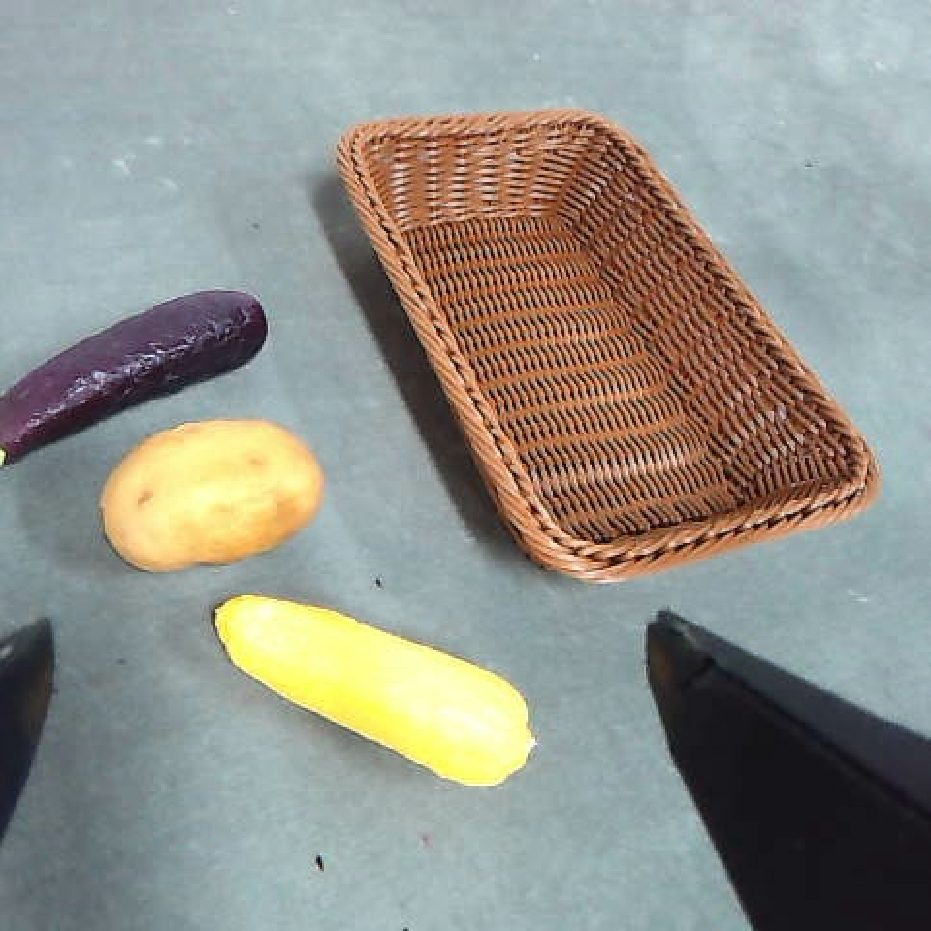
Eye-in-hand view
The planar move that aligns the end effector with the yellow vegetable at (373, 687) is 0.7 cm right and 12.7 cm down.
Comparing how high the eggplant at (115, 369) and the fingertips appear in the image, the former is higher.
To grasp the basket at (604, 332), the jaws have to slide right.
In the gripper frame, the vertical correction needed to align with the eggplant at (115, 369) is 2.9 cm down.
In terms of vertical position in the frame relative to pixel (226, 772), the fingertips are further up.
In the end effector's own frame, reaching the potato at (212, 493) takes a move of 5.8 cm left, 6.4 cm down and 21.8 cm forward.
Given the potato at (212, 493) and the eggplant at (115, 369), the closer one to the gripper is the potato.
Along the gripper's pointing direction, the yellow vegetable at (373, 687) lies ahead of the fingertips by 17.4 cm.
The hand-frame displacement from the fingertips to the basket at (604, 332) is 14.8 cm right, 3.7 cm down and 40.5 cm forward.
